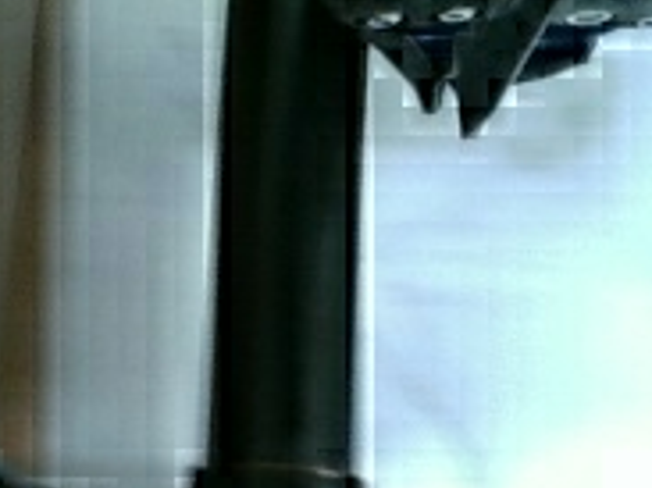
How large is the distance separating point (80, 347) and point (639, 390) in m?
0.119

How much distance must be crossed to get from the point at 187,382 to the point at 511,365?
0.226 ft

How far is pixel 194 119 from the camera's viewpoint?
24.3 cm

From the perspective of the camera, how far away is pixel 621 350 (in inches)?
9.46

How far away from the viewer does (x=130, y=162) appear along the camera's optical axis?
23.9cm

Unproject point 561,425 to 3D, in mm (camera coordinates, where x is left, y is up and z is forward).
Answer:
(-49, -38, 234)

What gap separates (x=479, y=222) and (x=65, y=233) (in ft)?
0.296

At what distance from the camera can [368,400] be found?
23.1cm

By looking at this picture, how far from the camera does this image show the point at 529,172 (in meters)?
0.250

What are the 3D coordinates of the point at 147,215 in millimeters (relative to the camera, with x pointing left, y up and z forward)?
(39, 6, 236)

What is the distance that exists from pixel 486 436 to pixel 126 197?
0.092 m

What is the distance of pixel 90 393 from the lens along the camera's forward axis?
225 millimetres

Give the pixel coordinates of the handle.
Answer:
[283,236]

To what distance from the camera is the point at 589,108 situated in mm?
256

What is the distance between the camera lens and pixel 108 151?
24.0 cm
